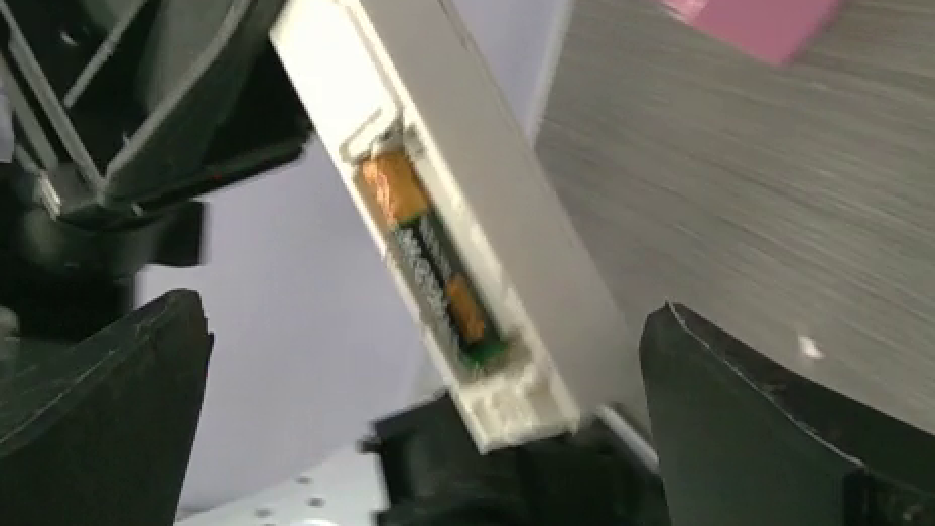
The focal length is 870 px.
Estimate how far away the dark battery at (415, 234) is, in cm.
15.5
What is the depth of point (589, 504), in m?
0.487
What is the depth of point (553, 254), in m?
0.146
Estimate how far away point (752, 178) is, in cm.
45.6
